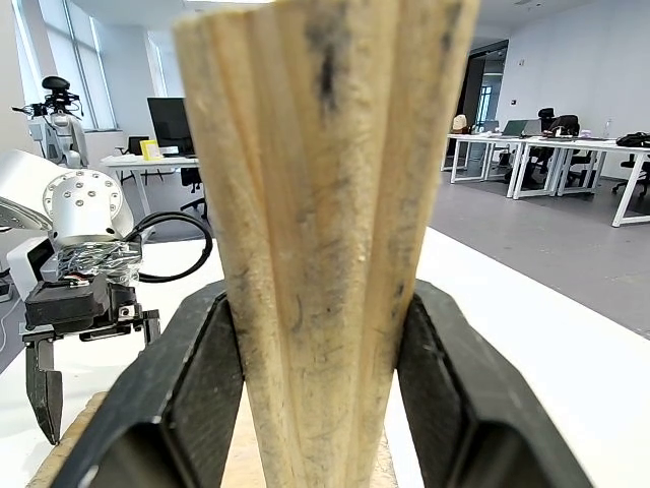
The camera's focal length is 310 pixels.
the depth at the point at (x=239, y=256)?
A: 6.5 cm
B: 13.2 cm

A

In terms of distance from the camera, does the point at (x=418, y=37) exceed the point at (x=24, y=176)?
A: No
B: Yes

A

between the point at (x=607, y=454) and the point at (x=363, y=406) which is further from camera
A: the point at (x=607, y=454)
B: the point at (x=363, y=406)

A

